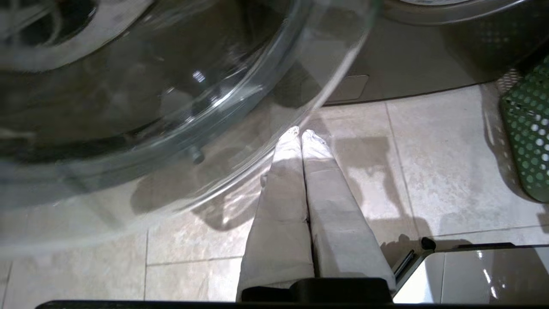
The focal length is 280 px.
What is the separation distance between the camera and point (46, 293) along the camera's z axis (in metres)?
0.677

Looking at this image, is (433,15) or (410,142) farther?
(410,142)

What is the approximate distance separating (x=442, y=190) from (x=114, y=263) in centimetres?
84.3

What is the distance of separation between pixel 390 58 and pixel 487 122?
37.9 cm

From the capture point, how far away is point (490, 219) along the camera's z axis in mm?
679

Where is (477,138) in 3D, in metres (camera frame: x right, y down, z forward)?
(0.545, -0.052, 0.746)

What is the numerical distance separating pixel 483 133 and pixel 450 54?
264 mm

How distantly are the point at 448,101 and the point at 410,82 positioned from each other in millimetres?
162

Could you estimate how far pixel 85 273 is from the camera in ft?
2.250

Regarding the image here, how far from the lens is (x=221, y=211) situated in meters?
0.713

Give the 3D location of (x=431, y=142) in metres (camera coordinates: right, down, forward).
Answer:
(0.424, -0.042, 0.750)

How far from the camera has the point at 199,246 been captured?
69.0 centimetres

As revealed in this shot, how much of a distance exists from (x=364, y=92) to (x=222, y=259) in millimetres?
555

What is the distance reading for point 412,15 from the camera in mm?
518

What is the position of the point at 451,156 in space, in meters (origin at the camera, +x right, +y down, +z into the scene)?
(0.469, -0.004, 0.734)

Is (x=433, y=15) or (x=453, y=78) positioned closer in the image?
(x=433, y=15)

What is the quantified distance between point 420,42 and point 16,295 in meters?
1.096

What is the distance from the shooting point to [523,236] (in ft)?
2.176

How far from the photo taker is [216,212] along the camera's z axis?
0.712 meters

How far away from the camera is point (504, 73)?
76.4cm
